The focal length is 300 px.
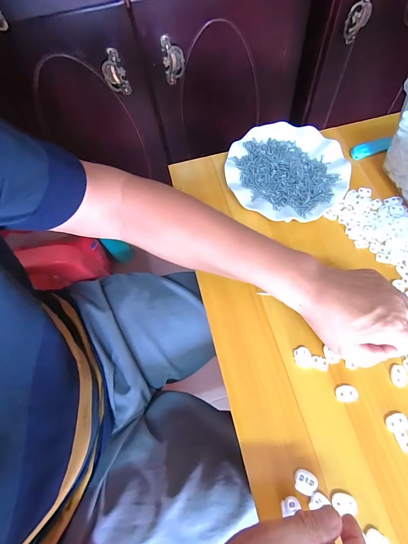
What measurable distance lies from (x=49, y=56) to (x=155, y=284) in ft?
1.402

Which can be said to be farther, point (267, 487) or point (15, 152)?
point (267, 487)

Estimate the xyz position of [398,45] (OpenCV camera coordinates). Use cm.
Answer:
(41.9, -49.0, 60.9)

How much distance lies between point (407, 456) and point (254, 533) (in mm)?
187

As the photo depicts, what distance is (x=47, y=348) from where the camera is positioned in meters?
0.321

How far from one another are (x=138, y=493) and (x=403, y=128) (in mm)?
571

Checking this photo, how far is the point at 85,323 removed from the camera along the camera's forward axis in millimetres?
453

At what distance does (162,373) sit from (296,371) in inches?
8.50

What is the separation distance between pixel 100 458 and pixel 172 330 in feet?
0.599

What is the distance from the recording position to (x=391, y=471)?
1.032 feet

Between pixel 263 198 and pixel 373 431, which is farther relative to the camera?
pixel 263 198

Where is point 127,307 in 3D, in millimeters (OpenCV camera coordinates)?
(-117, 54, 478)

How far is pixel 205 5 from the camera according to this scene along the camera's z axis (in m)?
0.509

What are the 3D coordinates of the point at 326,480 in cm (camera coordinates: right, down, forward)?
(12.6, 21.2, 31.8)

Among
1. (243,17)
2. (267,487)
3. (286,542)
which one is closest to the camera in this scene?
(286,542)

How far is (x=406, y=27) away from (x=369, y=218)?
479mm

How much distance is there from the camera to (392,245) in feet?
1.334

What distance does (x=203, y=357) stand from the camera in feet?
1.644

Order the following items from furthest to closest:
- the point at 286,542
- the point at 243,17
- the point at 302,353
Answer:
the point at 243,17 → the point at 302,353 → the point at 286,542

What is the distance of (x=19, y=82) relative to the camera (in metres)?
0.512

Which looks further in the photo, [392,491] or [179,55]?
[179,55]

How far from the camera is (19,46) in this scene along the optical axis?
0.474 metres

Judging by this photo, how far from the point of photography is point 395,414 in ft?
1.089
